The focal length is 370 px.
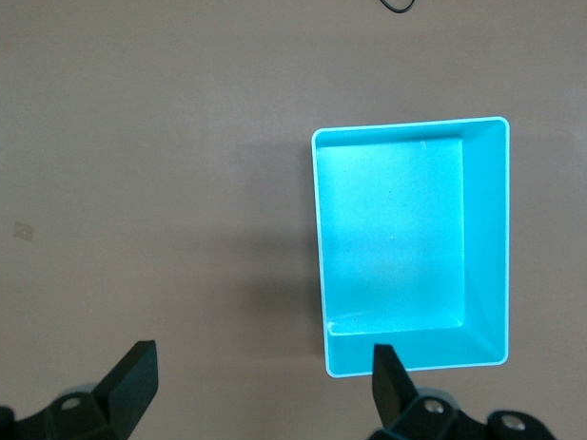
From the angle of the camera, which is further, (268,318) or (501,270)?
(268,318)

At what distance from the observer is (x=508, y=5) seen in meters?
0.518

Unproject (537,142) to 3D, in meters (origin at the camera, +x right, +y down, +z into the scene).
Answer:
(0.362, -0.116, 0.542)

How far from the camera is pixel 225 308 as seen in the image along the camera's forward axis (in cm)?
56.8

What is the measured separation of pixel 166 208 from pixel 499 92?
51.9cm

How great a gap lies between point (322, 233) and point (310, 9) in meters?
0.321

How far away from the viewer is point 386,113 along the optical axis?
53.5cm

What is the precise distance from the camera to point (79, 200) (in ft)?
1.786

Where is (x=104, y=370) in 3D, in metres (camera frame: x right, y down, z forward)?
(-0.300, 0.238, 0.577)

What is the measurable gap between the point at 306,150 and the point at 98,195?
0.317m

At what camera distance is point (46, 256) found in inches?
21.80

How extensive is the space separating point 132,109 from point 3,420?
19.57 inches

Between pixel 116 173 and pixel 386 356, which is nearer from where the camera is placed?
pixel 386 356

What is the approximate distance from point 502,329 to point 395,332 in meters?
0.153

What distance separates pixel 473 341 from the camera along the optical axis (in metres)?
0.529

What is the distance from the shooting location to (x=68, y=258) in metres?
0.555

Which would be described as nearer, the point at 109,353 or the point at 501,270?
the point at 501,270

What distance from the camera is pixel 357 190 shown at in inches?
21.54

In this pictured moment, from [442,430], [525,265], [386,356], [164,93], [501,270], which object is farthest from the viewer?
[525,265]

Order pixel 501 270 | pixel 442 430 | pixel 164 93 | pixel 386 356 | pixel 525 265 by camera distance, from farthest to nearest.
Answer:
1. pixel 525 265
2. pixel 164 93
3. pixel 501 270
4. pixel 386 356
5. pixel 442 430

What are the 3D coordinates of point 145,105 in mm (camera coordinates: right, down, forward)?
(-215, -165, 529)

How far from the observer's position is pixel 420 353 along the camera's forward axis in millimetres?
512

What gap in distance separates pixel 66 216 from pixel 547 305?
75.3 centimetres
